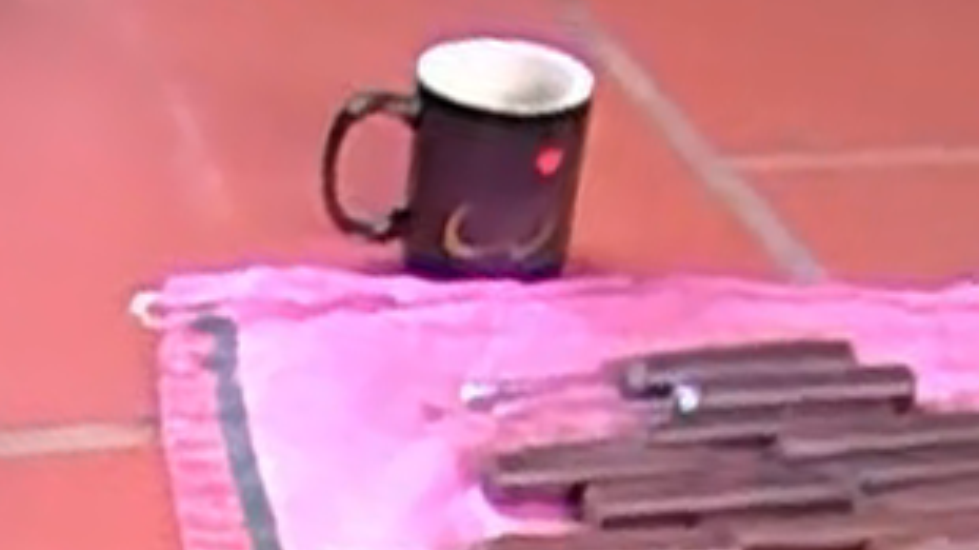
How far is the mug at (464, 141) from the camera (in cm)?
112.4
